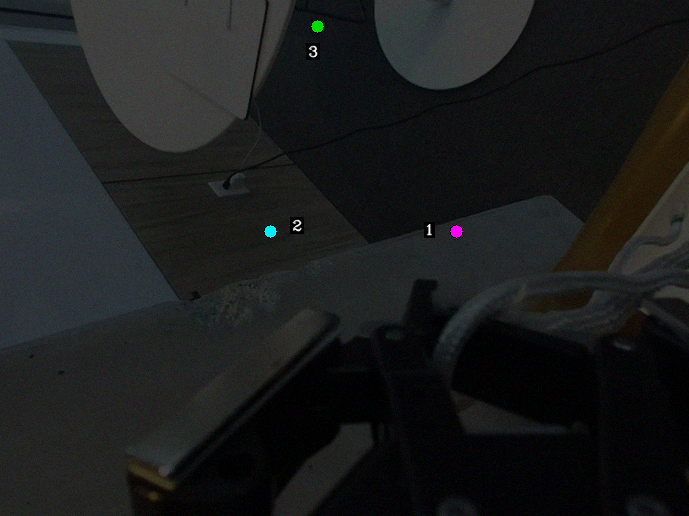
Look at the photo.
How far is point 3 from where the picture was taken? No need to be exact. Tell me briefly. 2.2 m.
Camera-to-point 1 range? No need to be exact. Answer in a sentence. It's 1.2 m away.
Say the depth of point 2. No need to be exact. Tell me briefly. Approximately 2.1 m.
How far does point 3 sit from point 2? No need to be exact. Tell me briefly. Around 0.9 m.
